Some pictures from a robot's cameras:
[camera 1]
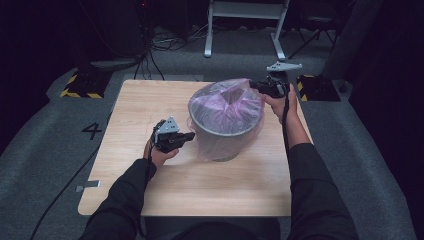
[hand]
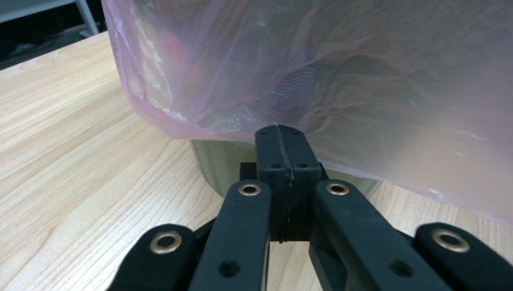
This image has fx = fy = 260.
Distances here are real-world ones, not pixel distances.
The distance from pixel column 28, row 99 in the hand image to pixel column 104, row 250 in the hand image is 21 centimetres.
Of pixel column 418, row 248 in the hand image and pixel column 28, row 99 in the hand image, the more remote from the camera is pixel column 28, row 99 in the hand image.
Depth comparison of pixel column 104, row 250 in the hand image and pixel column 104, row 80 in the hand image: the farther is pixel column 104, row 80 in the hand image.
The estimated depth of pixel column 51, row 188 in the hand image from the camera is 19 centimetres.
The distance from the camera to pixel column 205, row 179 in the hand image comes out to 20 centimetres.
